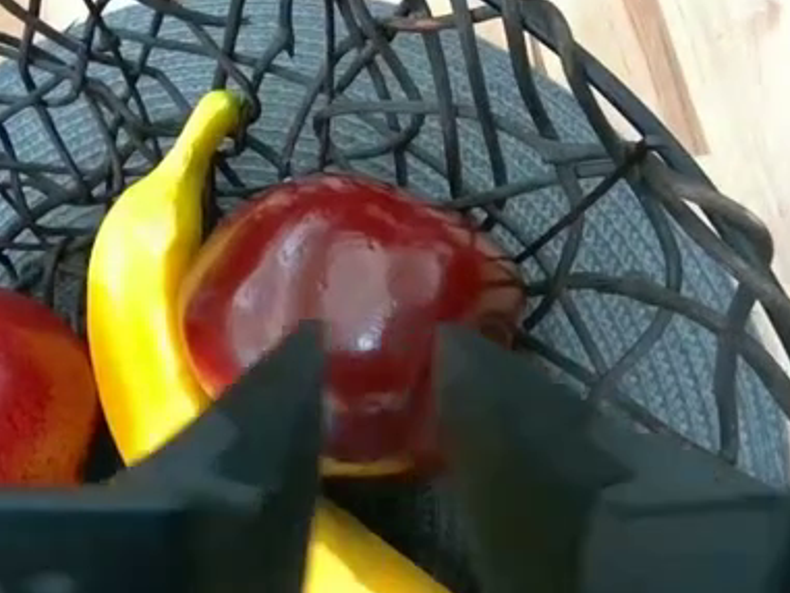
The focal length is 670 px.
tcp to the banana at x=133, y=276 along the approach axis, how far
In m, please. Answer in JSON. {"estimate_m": 0.054}
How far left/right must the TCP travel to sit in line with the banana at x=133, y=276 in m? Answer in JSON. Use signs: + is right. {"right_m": -0.056}
